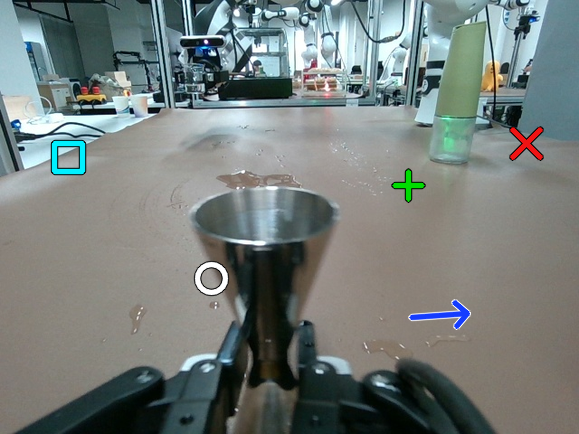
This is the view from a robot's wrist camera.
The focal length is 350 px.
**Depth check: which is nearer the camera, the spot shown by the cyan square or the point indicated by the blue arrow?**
The point indicated by the blue arrow

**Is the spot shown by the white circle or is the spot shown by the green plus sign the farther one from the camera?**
The spot shown by the green plus sign

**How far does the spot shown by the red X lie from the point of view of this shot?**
82.1 centimetres

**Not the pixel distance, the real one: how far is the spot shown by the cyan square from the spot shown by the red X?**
102.5 centimetres

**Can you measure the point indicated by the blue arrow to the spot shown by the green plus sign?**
30.8 centimetres

